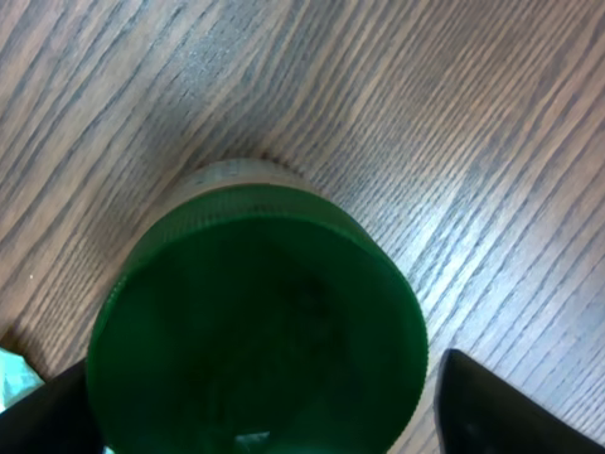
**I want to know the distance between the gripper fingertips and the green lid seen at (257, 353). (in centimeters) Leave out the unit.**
2.2

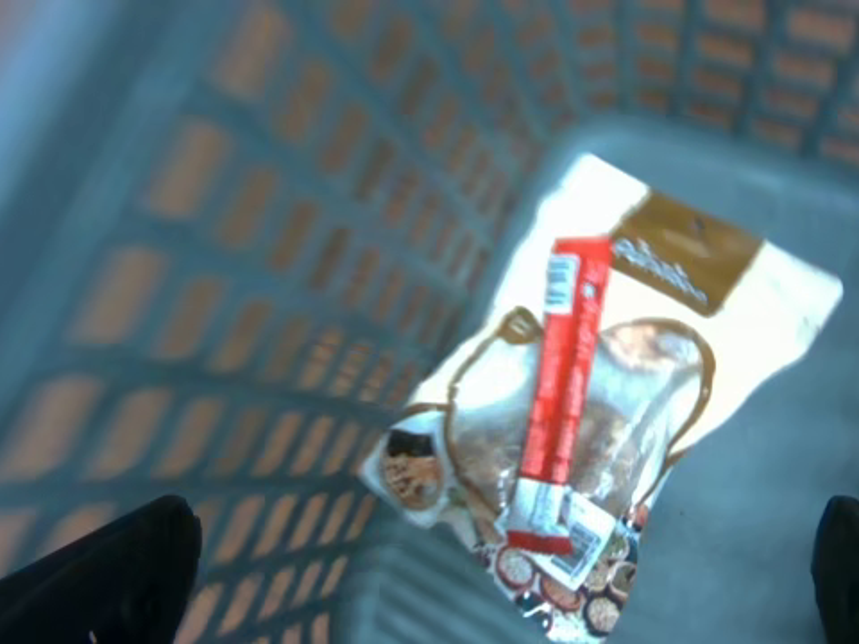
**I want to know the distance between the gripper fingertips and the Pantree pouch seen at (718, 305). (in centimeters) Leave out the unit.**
23.5

